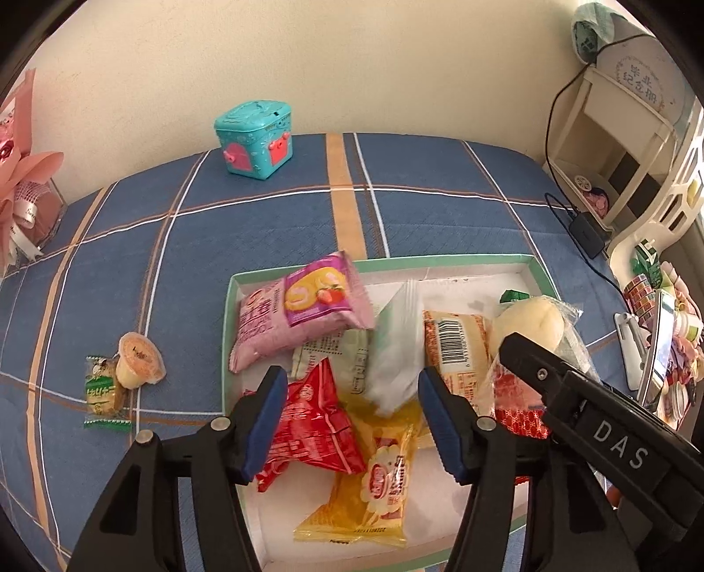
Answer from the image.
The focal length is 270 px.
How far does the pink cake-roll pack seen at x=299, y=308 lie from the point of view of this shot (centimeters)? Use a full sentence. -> From where the picture was taken, the pink cake-roll pack seen at x=299, y=308 is about 15.2 cm away.
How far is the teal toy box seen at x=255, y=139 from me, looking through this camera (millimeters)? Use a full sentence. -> The z-distance from the camera to the teal toy box seen at x=255, y=139 is 246 mm.
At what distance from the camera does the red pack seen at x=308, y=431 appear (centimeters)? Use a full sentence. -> The depth of the red pack seen at x=308, y=431 is 13.2 cm.
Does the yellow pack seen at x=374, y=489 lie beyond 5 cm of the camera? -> Yes
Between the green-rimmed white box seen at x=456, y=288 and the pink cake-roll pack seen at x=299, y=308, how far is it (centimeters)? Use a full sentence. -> The Euclidean distance from the pink cake-roll pack seen at x=299, y=308 to the green-rimmed white box seen at x=456, y=288 measures 15.4 cm.
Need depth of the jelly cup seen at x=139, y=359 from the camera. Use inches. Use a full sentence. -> The range from the camera to the jelly cup seen at x=139, y=359 is 6.4 in.
